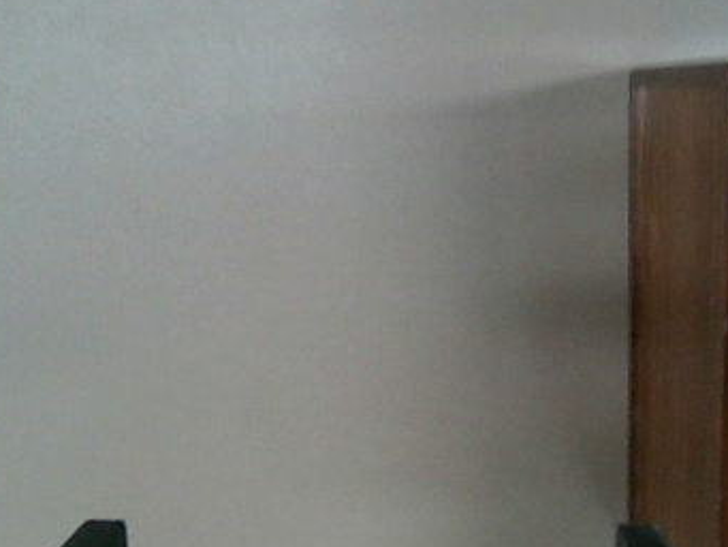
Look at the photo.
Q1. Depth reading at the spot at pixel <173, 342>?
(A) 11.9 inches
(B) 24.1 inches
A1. (B)

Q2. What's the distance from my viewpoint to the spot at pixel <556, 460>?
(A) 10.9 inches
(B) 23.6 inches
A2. (B)

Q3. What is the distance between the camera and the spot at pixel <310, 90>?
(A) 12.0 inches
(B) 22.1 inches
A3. (B)

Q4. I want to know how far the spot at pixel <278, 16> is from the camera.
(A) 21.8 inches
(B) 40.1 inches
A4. (A)

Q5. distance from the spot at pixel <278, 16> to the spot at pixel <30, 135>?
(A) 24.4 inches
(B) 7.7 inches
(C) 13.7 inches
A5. (B)

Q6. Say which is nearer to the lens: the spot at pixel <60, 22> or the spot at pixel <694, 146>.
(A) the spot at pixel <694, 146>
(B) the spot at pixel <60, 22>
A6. (A)

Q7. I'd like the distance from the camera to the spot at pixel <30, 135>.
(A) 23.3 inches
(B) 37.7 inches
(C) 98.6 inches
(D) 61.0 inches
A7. (A)

